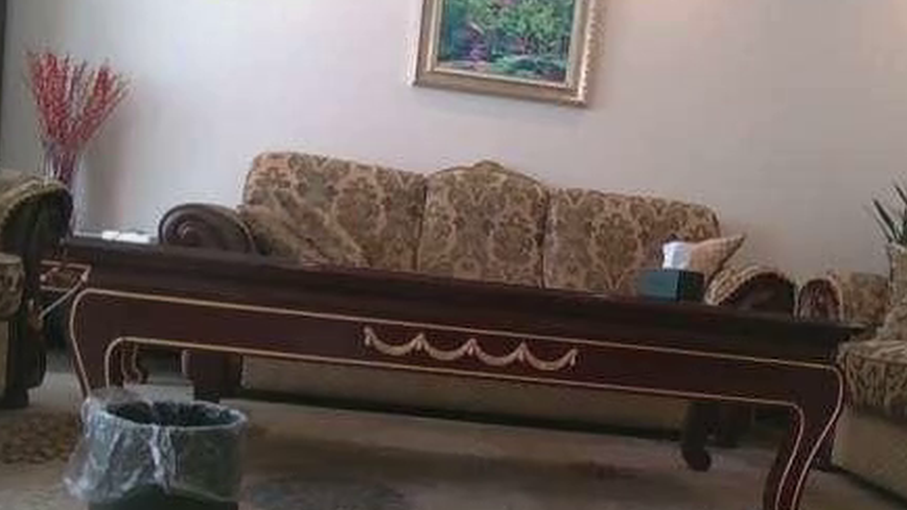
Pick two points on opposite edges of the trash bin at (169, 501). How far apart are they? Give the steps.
Physical span ≈ 23.1 cm
Opposite edges: (74, 493), (237, 507)
Span in pixels = √((237 - 74)² + (507 - 493)²) = 164 px
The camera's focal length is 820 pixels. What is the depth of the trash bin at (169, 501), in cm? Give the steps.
Depth = focal length × physical span / span in pixels = 820 × 23.1 / 164 = 115.5 cm
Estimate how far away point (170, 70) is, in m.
3.663
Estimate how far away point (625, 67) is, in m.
3.820
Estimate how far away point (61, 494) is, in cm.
163.8
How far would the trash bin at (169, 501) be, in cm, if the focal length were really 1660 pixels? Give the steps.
Depth = focal length × physical span / span in pixels = 1660 × 23.1 / 164 = 233.8 cm
